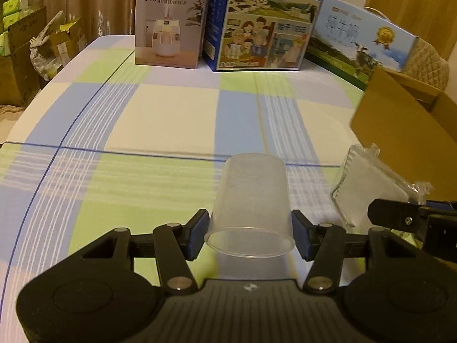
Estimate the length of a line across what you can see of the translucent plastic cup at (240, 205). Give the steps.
Physical size ≈ 4.9 cm
Opposite edges: (214, 205), (289, 205)
Apparent size = 289 - 214 = 75 px
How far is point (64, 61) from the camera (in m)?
0.730
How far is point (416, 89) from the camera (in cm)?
37.3
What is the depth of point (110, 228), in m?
0.203
